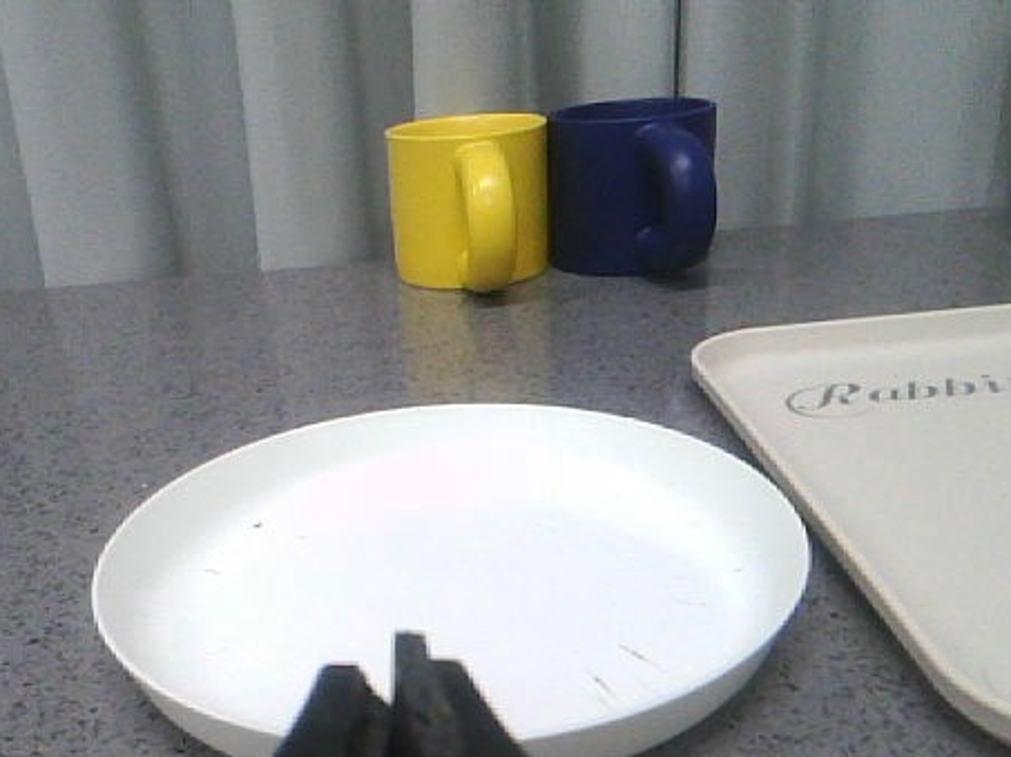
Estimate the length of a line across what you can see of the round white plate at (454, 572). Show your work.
Actual span ≈ 17.5 cm
Opposite edges: (95, 571), (799, 602)
Span in pixels = √((799 - 95)² + (602 - 571)²) = 705 px
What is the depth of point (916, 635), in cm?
24.3
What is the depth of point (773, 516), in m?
0.294
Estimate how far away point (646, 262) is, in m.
0.574
